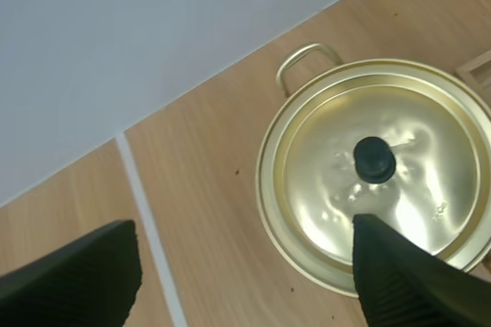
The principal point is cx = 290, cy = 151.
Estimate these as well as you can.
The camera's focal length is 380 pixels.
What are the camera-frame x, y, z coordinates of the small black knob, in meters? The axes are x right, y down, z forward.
(0.052, 0.005, 0.231)
